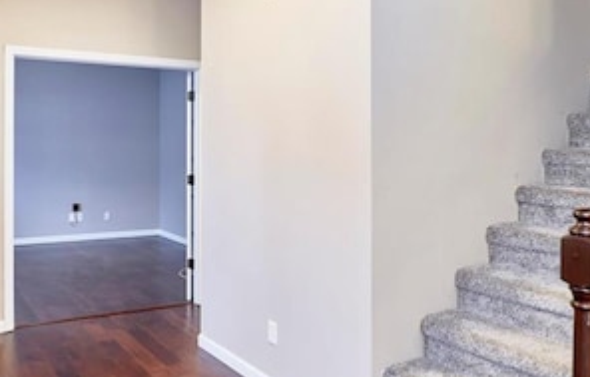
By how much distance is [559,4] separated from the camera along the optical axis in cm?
335

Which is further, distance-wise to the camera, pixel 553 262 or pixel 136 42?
pixel 136 42

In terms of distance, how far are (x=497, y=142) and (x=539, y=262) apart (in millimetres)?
611

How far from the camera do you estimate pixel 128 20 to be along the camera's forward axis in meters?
4.59

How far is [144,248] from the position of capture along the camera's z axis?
7458 millimetres

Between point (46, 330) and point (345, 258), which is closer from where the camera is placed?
point (345, 258)

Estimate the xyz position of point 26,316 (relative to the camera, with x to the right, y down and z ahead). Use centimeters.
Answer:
(-215, 102, 455)

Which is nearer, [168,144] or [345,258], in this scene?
[345,258]

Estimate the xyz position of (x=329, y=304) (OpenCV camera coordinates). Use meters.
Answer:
(0.15, 0.55, 2.96)

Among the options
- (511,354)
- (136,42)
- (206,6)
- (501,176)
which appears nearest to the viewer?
(511,354)

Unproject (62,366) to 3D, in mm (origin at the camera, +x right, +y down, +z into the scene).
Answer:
(-1452, 1096, 3589)

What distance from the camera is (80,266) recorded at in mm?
6352

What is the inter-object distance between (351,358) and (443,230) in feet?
2.43

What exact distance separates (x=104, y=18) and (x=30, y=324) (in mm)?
2444

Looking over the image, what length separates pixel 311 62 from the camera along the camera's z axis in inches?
118

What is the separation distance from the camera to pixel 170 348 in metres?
3.99

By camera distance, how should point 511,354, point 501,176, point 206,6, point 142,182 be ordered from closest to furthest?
point 511,354, point 501,176, point 206,6, point 142,182

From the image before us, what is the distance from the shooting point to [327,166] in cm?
293

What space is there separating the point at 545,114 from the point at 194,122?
9.27 feet

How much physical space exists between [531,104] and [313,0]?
127 centimetres

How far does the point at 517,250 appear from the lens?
117 inches

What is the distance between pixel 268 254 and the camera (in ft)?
11.1

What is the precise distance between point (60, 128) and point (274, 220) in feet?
17.9
